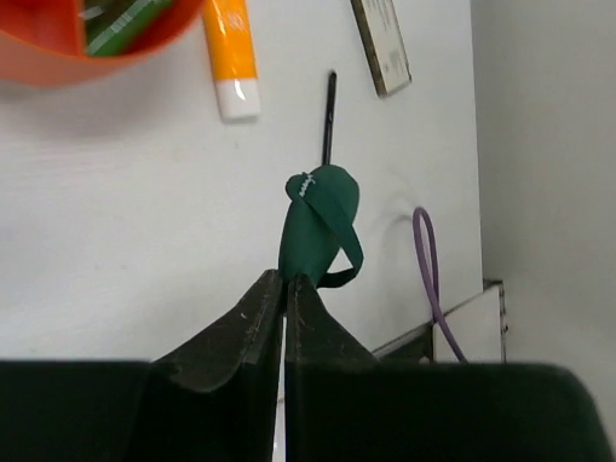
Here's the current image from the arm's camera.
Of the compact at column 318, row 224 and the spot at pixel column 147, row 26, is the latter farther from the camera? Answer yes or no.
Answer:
Yes.
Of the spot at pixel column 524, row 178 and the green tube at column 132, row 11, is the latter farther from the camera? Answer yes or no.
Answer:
No.
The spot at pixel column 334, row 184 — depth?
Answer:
15.9 cm.
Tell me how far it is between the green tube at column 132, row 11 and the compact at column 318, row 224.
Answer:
17.4 cm.
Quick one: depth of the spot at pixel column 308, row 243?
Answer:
15.3 cm.
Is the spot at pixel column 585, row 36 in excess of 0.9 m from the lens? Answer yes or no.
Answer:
No.
